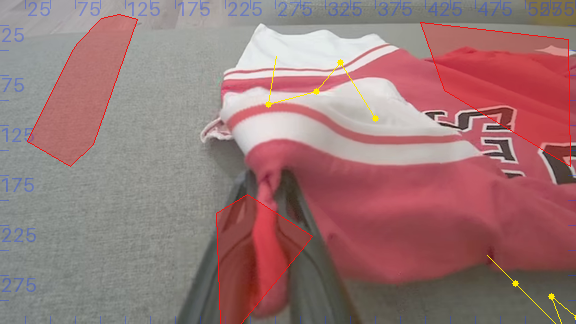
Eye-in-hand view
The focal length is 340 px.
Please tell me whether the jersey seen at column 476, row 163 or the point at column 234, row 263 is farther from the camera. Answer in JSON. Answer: {"estimate": "jersey seen at column 476, row 163"}
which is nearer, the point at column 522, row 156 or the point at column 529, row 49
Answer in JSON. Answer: {"estimate": "point at column 522, row 156"}
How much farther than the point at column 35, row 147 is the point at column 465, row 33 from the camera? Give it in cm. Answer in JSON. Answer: {"estimate_cm": 20.1}
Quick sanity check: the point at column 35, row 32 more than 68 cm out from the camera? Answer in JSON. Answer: {"estimate": true}
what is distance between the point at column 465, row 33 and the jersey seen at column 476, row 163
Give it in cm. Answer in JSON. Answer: {"estimate_cm": 31.9}
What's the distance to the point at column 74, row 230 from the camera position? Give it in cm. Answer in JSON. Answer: {"estimate_cm": 17.0}
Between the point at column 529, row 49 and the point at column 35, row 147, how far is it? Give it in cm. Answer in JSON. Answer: {"estimate_cm": 48.3}
